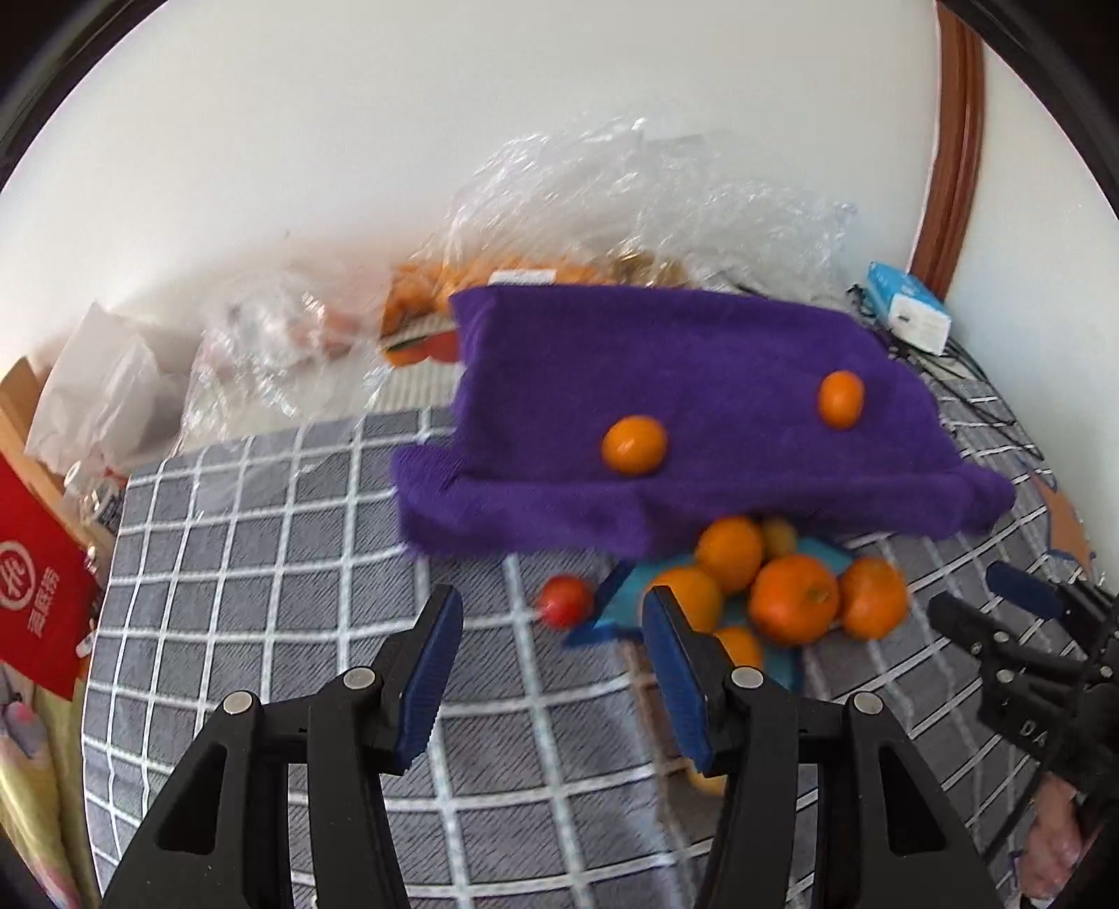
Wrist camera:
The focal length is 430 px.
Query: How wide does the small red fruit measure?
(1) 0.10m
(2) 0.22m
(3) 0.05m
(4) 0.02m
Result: (4) 0.02m
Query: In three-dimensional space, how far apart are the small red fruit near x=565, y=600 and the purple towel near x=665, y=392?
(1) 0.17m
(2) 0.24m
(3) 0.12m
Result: (1) 0.17m
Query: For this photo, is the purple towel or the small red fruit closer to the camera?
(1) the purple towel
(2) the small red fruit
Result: (2) the small red fruit
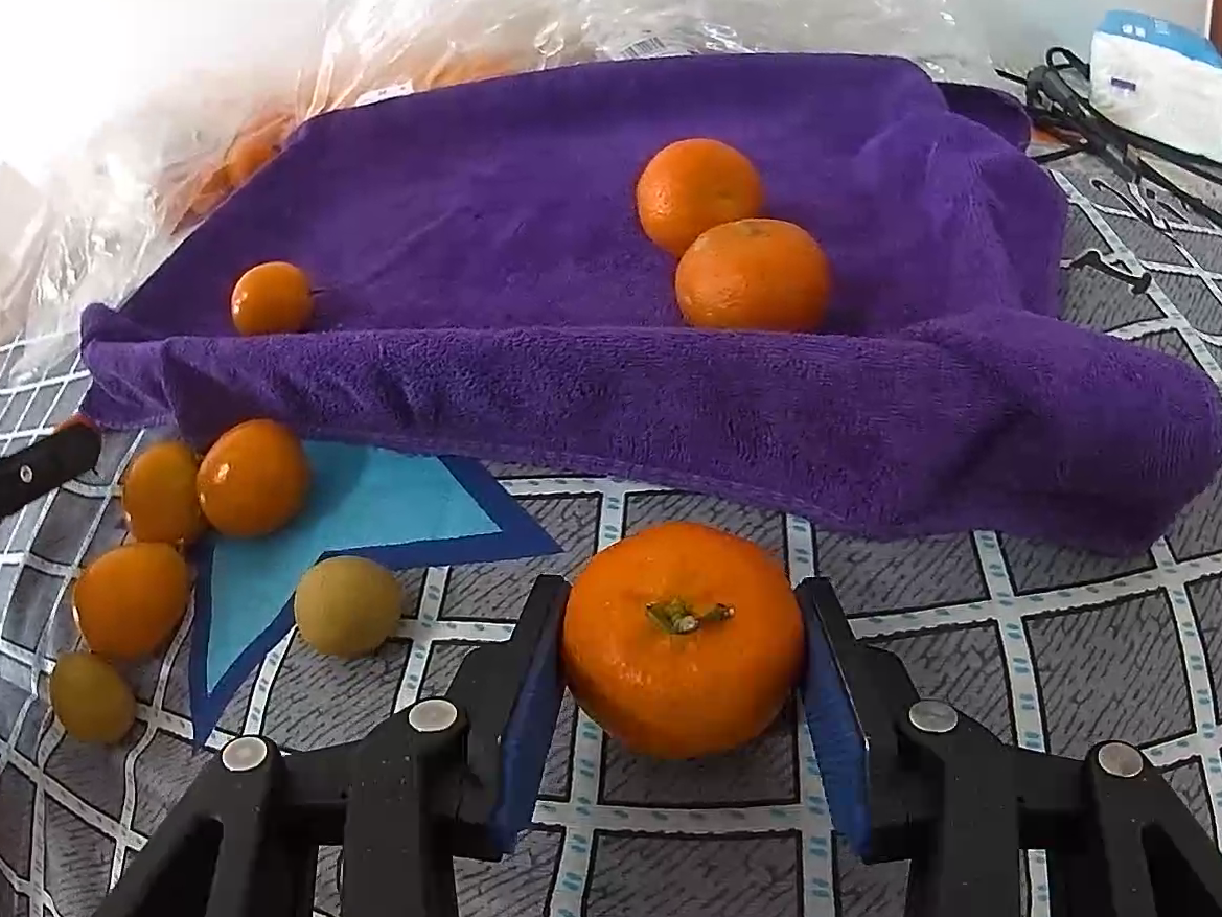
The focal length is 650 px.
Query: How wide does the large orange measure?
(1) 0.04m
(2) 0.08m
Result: (1) 0.04m
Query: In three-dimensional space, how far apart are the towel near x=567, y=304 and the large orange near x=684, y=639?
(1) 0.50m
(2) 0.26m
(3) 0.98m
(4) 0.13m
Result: (4) 0.13m
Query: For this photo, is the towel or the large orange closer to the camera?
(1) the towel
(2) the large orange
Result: (2) the large orange
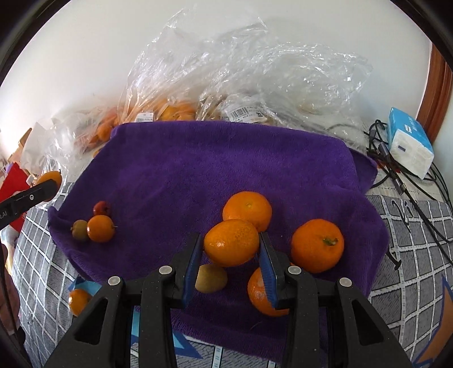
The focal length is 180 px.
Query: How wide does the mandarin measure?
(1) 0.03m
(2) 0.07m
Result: (1) 0.03m
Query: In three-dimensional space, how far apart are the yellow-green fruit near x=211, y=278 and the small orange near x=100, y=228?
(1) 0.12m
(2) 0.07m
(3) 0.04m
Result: (1) 0.12m
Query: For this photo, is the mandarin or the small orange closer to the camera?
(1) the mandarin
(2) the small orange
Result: (1) the mandarin
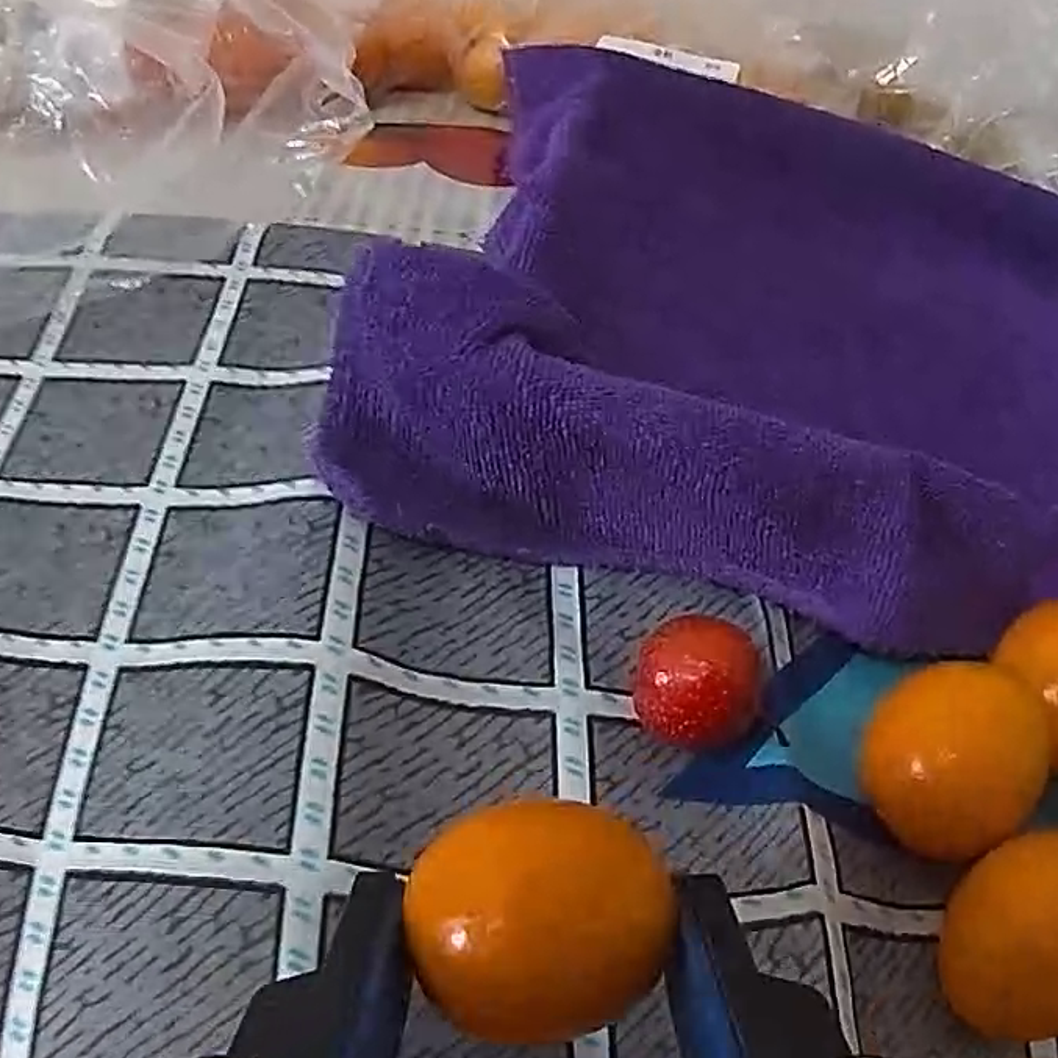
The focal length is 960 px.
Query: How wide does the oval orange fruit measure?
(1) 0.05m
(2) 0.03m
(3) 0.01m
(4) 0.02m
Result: (2) 0.03m
